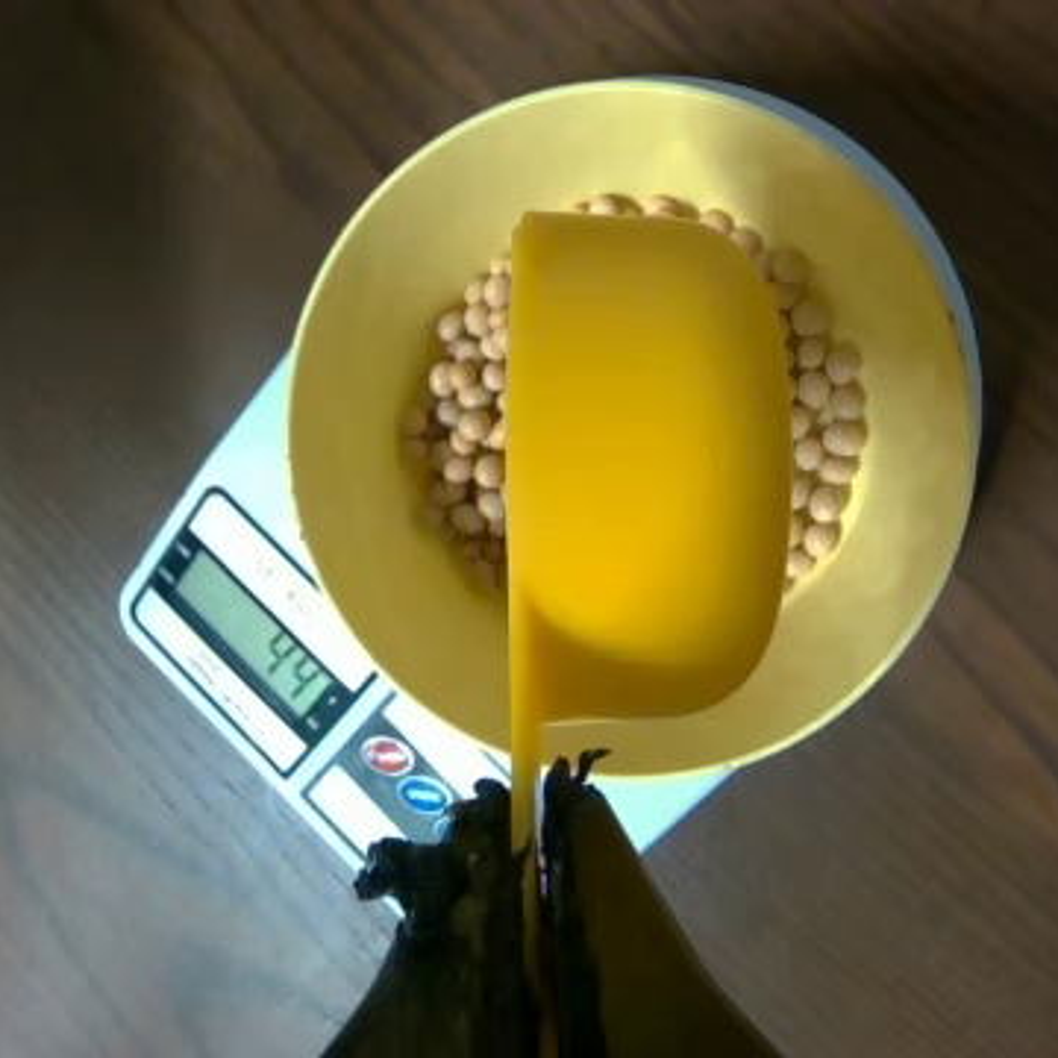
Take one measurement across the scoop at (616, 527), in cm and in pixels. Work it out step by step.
True size ≈ 2.9 cm
Edges: (518, 527), (786, 527)
Apparent size = 786 − 518 = 268 px
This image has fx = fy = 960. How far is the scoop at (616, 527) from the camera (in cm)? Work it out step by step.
Distance = focal length × true size ÷ apparent size = 960 × 2.9 ÷ 268 = 10.4 cm
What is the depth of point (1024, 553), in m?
0.222
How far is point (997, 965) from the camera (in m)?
0.238
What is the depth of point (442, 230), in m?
0.181
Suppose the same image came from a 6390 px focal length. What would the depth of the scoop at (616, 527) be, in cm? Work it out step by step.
Distance = focal length × true size ÷ apparent size = 6390 × 2.9 ÷ 268 = 69.1 cm
